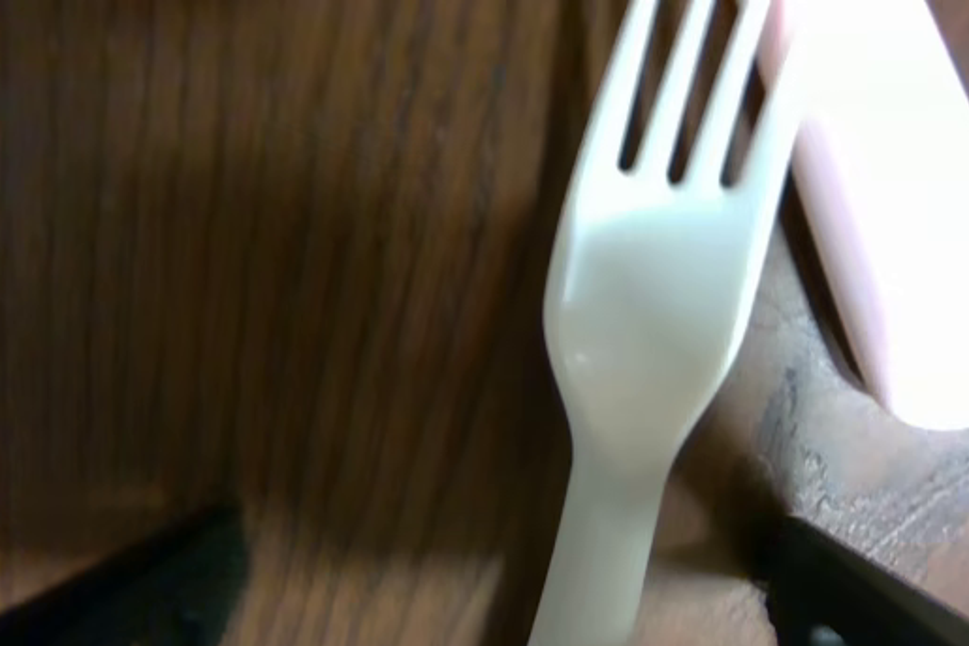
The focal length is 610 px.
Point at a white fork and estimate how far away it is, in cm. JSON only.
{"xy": [659, 255], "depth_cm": 7.7}
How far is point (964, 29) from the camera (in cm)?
7.0
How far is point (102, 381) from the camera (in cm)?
8.8
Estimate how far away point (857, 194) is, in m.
0.074
